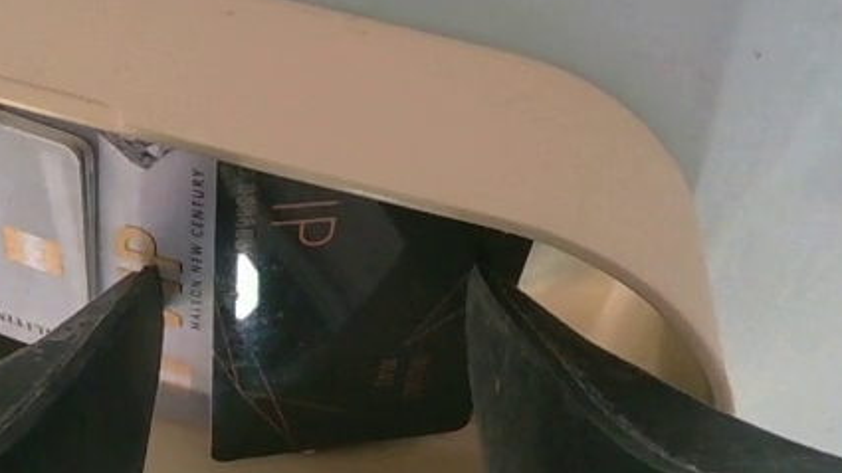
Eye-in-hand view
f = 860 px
Looking at this photo, what's the depth of the smooth beige oval tray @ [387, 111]? Give it in mm. No need to be exact. Answer: 105 mm
Which way, and how far, should the hand shift sideways to be centered on the smooth beige oval tray? Give it in mm. No need to be exact. Answer: 10 mm to the right
